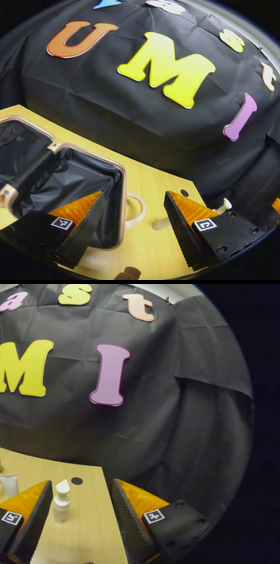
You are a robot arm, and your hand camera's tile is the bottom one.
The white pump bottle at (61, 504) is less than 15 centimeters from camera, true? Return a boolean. False
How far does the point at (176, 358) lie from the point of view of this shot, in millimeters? It's 865 millimeters away.
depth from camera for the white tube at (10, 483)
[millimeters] Roughly 245 millimeters.
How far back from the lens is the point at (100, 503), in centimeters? Approximately 53.1 centimeters.
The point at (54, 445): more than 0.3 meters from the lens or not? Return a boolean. True
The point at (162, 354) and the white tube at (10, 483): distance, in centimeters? About 99.9 centimeters, straight-line.
